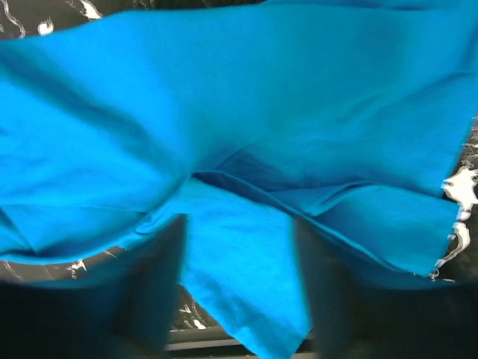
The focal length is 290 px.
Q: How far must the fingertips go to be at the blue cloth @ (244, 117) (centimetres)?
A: 6.9
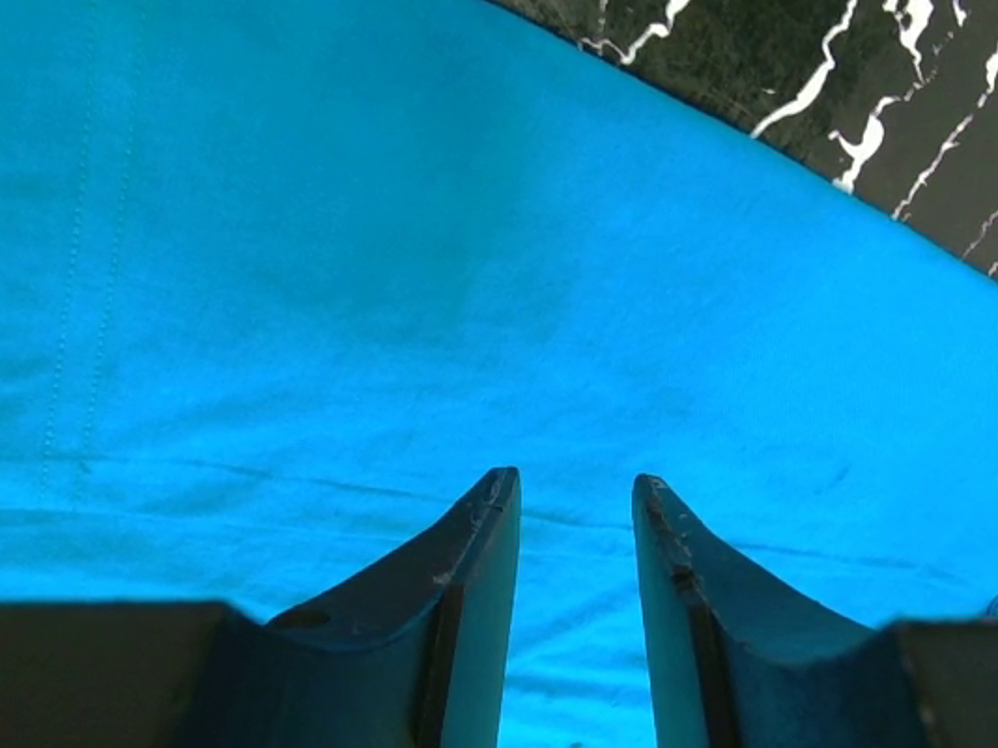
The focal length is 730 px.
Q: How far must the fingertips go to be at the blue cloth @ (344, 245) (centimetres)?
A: 7.3
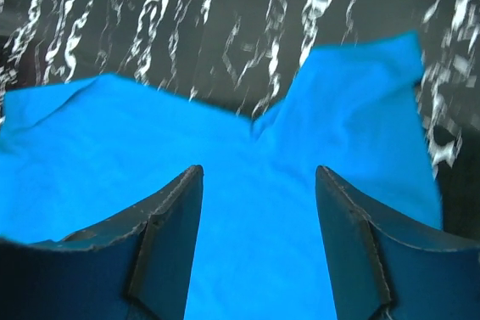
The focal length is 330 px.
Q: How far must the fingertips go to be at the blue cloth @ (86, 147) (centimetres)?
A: 36.3
